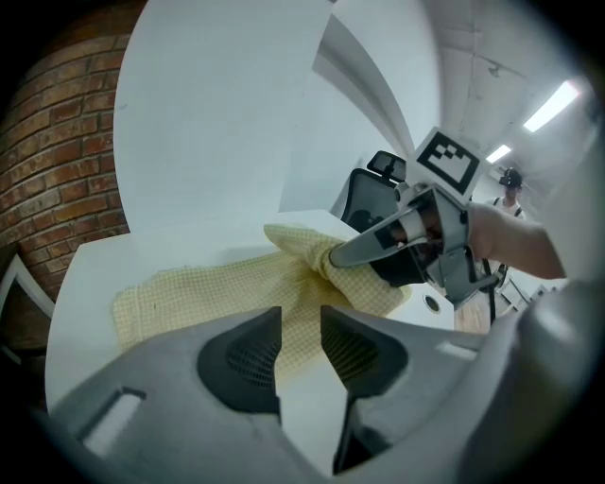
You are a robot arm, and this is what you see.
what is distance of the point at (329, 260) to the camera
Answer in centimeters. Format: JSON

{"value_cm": 16.3}

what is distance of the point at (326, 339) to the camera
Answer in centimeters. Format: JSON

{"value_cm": 9.0}

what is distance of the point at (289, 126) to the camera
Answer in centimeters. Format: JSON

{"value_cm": 31.5}

